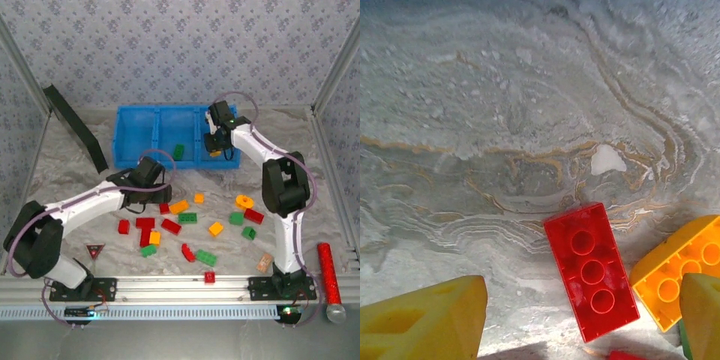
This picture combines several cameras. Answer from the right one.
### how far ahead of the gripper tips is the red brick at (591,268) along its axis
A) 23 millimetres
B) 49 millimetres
B)

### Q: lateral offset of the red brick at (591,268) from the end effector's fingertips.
Right 5 millimetres.

